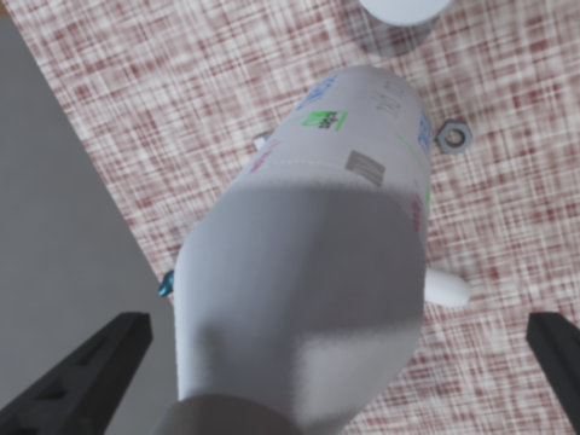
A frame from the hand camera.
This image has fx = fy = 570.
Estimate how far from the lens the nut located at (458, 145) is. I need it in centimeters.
23.8cm.
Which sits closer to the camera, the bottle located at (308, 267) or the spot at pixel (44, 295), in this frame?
The bottle located at (308, 267).
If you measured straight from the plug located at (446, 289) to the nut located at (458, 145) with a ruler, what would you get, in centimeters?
6.7cm.
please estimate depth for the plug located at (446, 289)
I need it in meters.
0.259m.
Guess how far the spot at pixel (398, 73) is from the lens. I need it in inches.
9.3in.
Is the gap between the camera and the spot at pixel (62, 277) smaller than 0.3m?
No.
